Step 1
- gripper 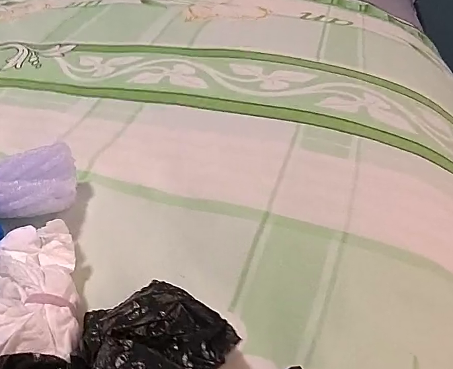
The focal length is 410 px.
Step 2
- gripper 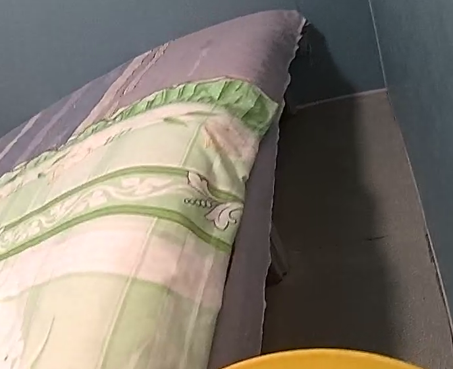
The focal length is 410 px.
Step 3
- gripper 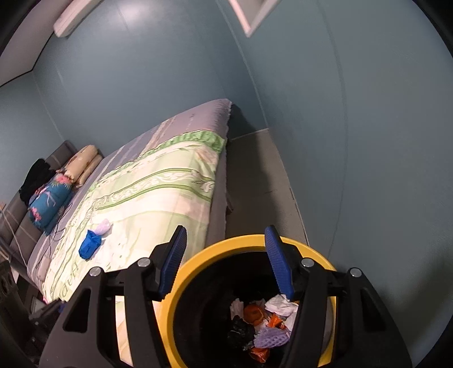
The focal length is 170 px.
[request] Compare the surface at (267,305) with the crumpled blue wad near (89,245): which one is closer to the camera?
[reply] the surface at (267,305)
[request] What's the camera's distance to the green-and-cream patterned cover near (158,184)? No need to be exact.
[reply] 53 cm
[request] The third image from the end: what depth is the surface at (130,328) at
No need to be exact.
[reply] 15 cm
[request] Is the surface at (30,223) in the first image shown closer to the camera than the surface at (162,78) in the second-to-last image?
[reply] yep
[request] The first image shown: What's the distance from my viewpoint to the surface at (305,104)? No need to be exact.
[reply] 31 cm
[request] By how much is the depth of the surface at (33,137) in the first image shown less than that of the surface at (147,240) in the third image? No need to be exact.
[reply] 6 cm
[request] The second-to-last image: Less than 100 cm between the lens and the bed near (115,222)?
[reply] yep
